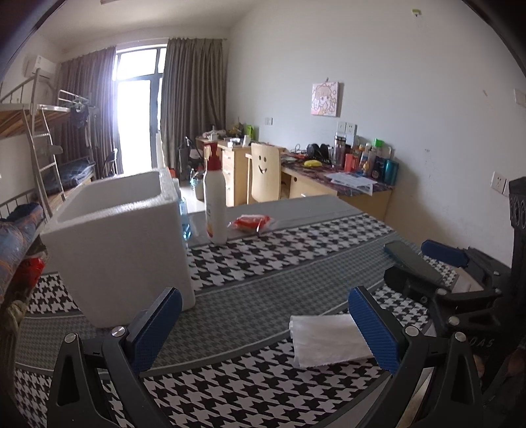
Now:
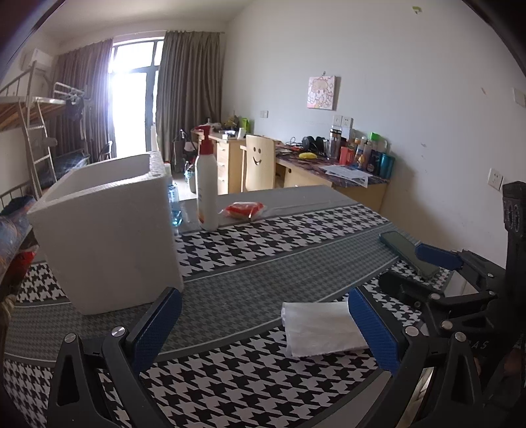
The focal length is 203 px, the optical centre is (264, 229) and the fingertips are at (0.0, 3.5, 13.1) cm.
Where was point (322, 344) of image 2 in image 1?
[328, 355]
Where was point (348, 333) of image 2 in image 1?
[352, 343]
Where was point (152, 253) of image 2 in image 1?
[165, 271]
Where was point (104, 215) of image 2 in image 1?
[117, 237]
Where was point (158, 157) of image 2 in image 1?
[167, 175]
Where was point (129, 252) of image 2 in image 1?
[142, 270]
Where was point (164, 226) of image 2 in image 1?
[176, 245]
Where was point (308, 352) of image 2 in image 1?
[314, 363]
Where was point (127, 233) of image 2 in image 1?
[140, 253]
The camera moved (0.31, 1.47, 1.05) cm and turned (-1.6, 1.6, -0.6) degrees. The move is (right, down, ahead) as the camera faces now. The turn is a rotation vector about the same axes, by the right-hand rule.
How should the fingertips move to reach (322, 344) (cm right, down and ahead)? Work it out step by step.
In image 1: (328, 355)
Lens distortion: too large to triangulate
Estimated depth ≈ 18.3 cm
Right of the camera ≈ 6.1 cm
Down from the camera ≈ 12.1 cm
Offset = (right, down, depth) - fingertips = (6.1, 12.1, 18.3) - (0.0, 3.5, 13.1) = (6.1, 8.6, 5.2) cm
If I closed now, would that point be between the fingertips? no
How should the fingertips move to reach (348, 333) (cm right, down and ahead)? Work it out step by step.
In image 1: (352, 343)
Lens distortion: too large to triangulate
Estimated depth ≈ 19.3 cm
Right of the camera ≈ 9.5 cm
Down from the camera ≈ 11.6 cm
Offset = (right, down, depth) - fingertips = (9.5, 11.6, 19.3) - (0.0, 3.5, 13.1) = (9.5, 8.1, 6.2) cm
If I closed now, would that point be between the fingertips? no
